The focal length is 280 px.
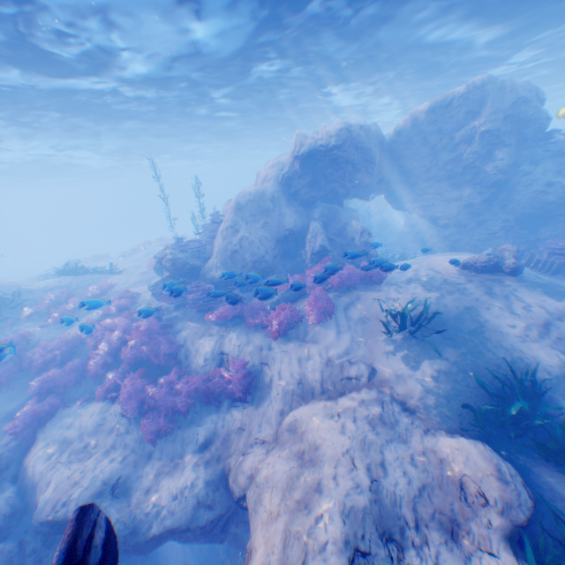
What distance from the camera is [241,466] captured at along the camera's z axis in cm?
698

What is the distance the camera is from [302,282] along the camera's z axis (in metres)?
12.1

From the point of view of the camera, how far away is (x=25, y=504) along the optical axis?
8.17m

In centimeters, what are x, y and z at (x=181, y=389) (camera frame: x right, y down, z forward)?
(-337, 358, 943)

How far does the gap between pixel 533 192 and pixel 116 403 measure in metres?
20.6

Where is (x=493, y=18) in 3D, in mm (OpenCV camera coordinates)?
(10525, -13118, 14062)

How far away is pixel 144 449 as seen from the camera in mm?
8672

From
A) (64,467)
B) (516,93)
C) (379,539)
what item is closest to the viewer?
(379,539)

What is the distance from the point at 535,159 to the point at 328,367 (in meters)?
15.9

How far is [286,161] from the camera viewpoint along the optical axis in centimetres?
1688

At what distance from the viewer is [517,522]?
178 inches

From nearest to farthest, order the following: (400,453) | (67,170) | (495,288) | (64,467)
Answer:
1. (400,453)
2. (64,467)
3. (495,288)
4. (67,170)

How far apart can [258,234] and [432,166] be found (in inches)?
409

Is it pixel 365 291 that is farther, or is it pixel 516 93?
pixel 516 93

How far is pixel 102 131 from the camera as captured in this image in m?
24.1

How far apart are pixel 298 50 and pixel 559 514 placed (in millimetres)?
19050

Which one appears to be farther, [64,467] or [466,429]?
[64,467]

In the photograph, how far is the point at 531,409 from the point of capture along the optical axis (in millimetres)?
6348

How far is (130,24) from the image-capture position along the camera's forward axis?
35.0 feet

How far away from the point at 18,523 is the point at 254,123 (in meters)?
30.9

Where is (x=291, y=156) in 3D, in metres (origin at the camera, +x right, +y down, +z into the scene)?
(0.48, -6.58, 14.77)

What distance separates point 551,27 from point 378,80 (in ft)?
31.1

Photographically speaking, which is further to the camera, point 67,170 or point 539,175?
point 67,170
